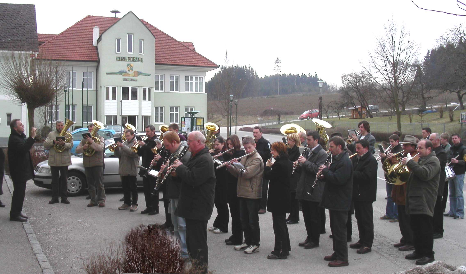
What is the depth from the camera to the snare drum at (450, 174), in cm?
724.2
